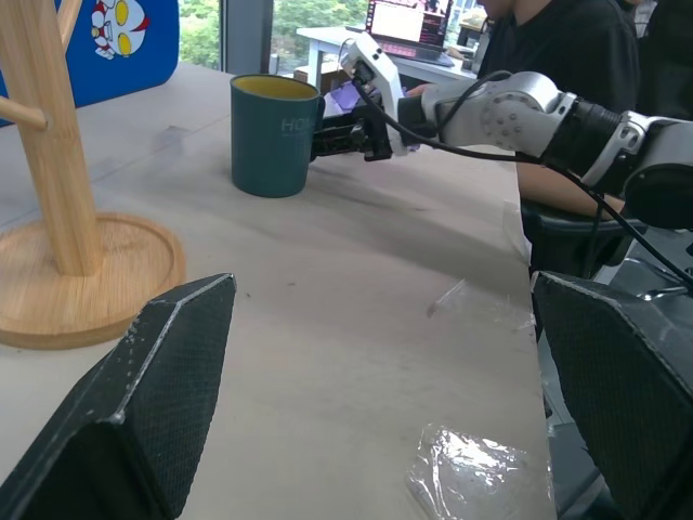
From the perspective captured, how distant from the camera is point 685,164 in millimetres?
286

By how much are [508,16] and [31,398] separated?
999 mm

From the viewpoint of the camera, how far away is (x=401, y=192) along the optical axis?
47.0 centimetres

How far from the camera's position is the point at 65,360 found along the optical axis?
0.228m

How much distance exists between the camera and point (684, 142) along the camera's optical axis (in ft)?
0.964

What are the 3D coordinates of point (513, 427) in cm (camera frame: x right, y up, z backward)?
(9.5, -9.5, -24.1)

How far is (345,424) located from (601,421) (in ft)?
0.544

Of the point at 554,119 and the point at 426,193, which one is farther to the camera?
the point at 426,193

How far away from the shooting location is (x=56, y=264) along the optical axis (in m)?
0.262

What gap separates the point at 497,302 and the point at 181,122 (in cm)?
43.6

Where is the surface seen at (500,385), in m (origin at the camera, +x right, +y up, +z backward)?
(0.096, -0.077, -0.265)

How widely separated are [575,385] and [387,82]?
0.361 metres

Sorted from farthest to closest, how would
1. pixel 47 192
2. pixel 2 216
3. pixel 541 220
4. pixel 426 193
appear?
pixel 541 220, pixel 426 193, pixel 2 216, pixel 47 192

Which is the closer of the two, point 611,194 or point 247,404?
point 247,404

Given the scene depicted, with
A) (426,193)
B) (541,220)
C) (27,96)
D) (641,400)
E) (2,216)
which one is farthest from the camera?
(541,220)

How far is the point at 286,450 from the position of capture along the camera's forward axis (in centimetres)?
20.7

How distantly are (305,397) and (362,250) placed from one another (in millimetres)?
157

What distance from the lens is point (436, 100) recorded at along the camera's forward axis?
0.387 metres

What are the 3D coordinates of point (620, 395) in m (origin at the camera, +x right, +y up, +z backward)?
(0.046, -0.022, -0.070)

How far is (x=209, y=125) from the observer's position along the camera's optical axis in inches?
21.40

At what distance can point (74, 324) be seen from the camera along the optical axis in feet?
0.766

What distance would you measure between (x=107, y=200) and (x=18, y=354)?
17.1cm

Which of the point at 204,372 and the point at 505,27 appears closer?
the point at 204,372
